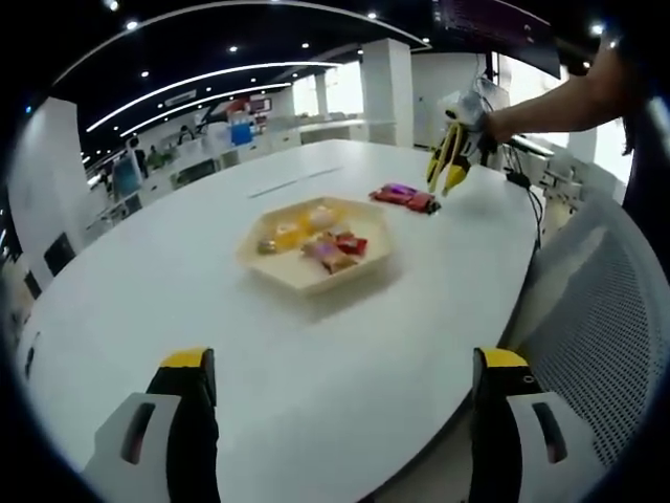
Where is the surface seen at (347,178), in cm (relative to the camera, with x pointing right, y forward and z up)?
(1.2, 56.6, 20.4)

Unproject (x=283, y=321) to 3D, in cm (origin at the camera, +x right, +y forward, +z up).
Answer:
(-6.1, 21.5, -6.7)

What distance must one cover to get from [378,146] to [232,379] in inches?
41.95

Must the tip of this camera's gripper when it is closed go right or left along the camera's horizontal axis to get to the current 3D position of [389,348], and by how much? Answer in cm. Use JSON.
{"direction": "right", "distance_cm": 4.4}

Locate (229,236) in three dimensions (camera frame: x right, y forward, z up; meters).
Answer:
(-0.208, 0.370, 0.035)

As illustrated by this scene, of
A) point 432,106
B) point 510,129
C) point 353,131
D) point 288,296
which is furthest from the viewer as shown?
point 432,106

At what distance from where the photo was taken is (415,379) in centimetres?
15.4

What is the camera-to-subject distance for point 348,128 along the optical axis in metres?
2.760

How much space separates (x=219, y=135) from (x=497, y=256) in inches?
104.27

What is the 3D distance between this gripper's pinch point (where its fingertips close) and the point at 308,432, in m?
0.084

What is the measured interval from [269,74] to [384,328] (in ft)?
22.167

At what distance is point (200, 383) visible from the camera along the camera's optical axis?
6.5 centimetres

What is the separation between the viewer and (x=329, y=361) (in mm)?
176

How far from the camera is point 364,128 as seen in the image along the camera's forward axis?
9.573ft

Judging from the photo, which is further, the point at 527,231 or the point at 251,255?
the point at 527,231

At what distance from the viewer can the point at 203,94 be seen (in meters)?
3.894

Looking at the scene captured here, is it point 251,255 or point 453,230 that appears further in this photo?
point 453,230

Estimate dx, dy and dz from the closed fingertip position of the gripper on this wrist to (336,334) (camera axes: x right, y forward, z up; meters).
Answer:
(-0.003, 0.074, -0.024)

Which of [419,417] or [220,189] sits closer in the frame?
[419,417]

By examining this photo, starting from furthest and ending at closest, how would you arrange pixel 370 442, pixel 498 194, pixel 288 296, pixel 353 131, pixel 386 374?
pixel 353 131 → pixel 498 194 → pixel 288 296 → pixel 386 374 → pixel 370 442

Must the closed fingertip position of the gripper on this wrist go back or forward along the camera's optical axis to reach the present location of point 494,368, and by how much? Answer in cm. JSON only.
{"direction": "back", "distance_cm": 5.3}

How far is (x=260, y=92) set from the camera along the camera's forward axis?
4.550 metres

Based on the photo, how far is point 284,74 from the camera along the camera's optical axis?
4.413 metres

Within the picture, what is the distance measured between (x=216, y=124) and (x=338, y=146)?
184.4 centimetres

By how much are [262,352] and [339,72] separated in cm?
624.0

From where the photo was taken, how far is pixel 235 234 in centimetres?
37.4

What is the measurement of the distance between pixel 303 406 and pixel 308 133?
10.532 ft
